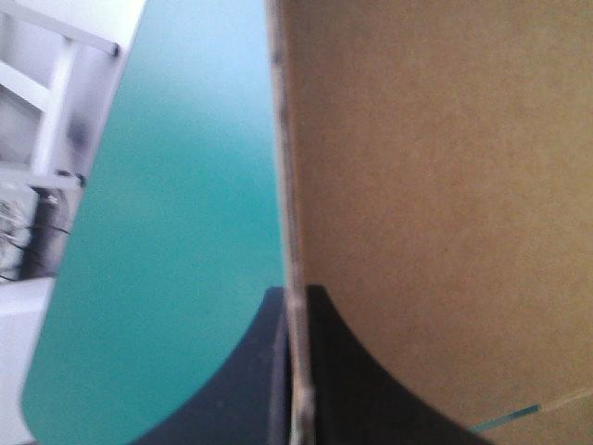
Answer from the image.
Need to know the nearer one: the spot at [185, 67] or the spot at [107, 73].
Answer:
The spot at [185, 67].
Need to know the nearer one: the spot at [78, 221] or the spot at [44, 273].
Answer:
The spot at [78, 221].
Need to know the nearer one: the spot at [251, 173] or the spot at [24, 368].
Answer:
The spot at [251, 173].
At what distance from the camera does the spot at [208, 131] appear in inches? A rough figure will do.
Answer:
Roughly 18 in.
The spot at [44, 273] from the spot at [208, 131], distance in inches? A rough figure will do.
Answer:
Roughly 76 in.
